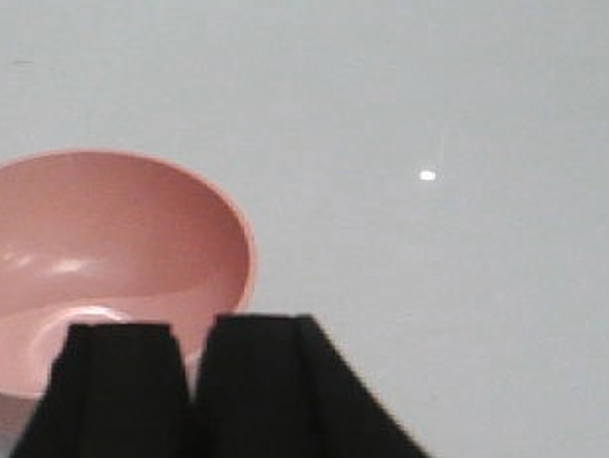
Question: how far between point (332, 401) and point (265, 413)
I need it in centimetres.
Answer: around 0.7 cm

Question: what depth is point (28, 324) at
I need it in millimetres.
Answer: around 383 mm

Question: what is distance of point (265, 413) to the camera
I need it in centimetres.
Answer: around 9.4 cm

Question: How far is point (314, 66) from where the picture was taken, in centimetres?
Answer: around 58.1 cm

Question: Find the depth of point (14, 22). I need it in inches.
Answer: around 23.6 in

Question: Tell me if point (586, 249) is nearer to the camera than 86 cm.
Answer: yes

